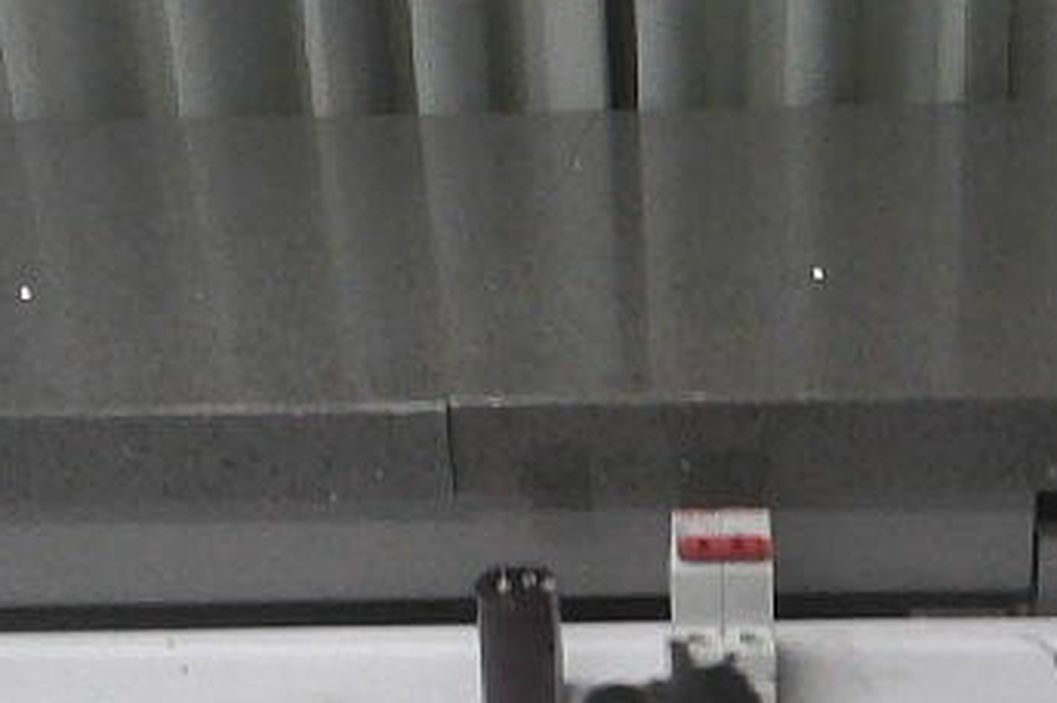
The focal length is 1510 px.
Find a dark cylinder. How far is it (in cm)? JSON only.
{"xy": [516, 596], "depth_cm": 53.0}
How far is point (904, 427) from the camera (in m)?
0.58
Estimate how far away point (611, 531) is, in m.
0.61
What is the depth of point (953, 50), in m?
1.17
